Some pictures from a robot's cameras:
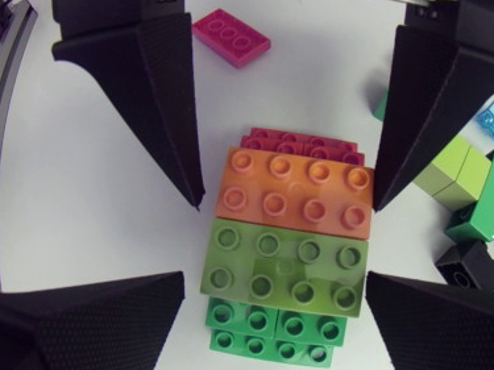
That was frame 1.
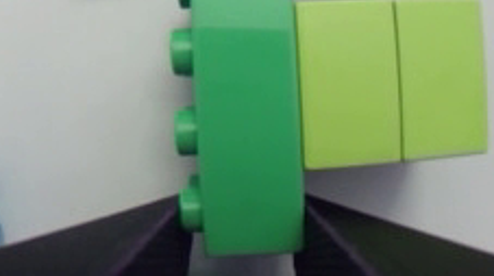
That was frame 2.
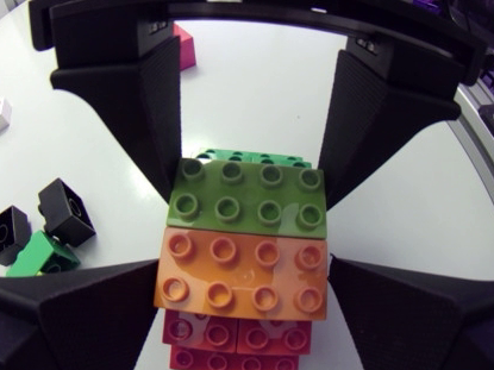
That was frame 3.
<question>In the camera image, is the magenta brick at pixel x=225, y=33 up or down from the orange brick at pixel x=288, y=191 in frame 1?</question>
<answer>Up</answer>
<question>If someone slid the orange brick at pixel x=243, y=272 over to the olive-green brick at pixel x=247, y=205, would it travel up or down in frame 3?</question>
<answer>Up</answer>
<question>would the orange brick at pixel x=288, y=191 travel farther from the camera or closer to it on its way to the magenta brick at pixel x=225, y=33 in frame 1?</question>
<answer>Farther</answer>
